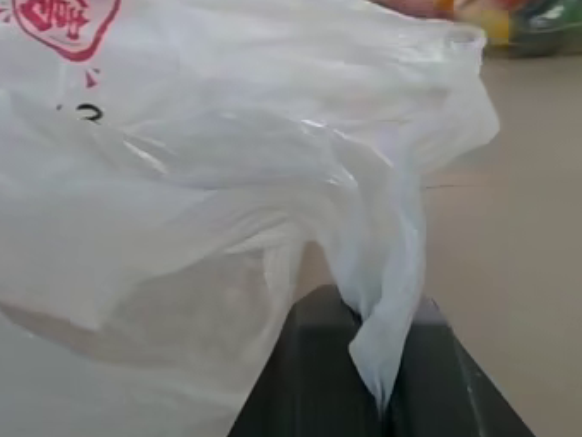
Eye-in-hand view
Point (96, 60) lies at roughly 0.17 m from the camera.
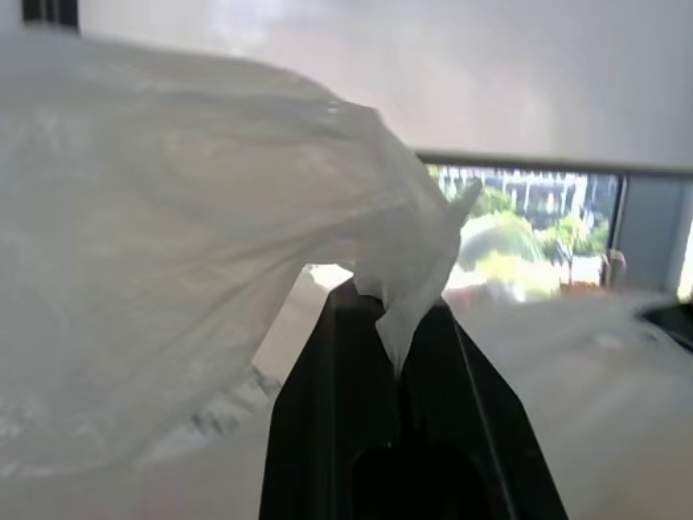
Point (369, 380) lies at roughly 0.07 m from the camera.
